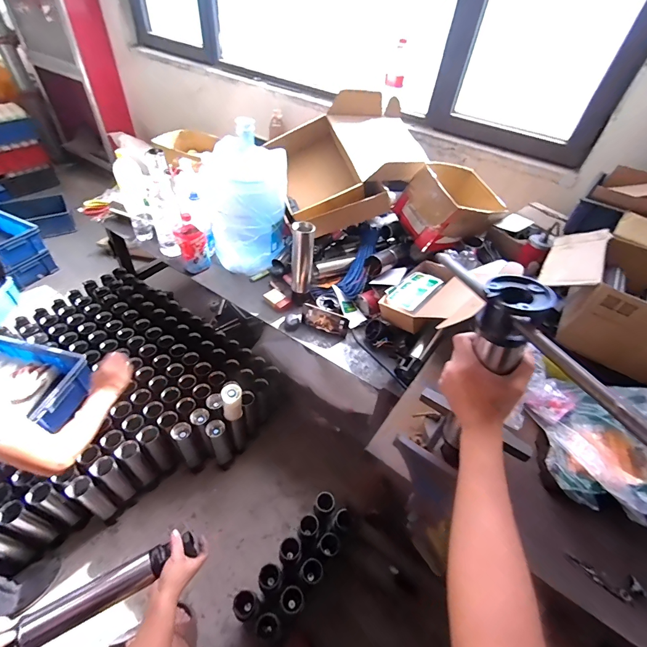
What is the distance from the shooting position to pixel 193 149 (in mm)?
1925

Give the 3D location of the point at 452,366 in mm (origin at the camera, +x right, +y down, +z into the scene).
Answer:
(175, 58, 477)

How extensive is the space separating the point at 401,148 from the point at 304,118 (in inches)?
28.54

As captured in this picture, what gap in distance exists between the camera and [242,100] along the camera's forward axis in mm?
2077

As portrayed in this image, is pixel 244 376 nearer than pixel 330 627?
No

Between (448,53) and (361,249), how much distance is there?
3.099ft

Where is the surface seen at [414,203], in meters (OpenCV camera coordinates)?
(0.323, -0.428, 1.249)

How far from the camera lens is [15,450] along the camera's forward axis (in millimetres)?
730

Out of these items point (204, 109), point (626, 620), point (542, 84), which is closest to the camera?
point (626, 620)

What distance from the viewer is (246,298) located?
126.7 cm

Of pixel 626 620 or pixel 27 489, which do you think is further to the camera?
pixel 27 489

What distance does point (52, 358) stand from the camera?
1.292 m

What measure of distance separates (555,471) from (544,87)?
4.822ft

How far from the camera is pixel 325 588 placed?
1.114 m

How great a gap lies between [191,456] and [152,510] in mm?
242

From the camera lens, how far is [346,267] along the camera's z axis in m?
1.315

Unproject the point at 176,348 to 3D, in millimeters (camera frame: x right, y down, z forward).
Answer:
(-620, 105, 1481)

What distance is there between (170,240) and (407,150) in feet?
3.329

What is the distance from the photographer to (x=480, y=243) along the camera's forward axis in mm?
1292

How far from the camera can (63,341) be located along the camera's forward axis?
4.791 ft

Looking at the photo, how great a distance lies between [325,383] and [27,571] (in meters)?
1.186

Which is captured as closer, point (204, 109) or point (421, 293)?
point (421, 293)

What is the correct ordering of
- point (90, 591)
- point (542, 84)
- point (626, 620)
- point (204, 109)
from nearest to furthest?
point (626, 620) < point (90, 591) < point (542, 84) < point (204, 109)
